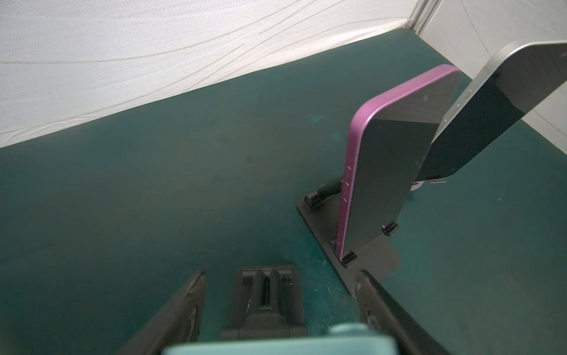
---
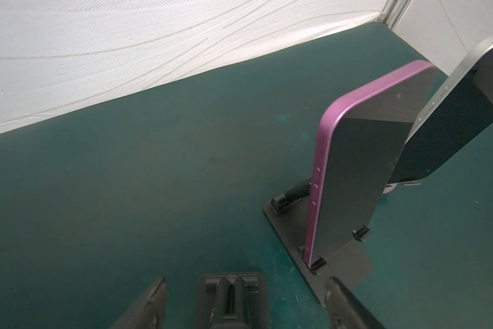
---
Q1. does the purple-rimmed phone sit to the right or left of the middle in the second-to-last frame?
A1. Right

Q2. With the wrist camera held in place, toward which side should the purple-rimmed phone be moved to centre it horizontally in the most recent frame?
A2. Left

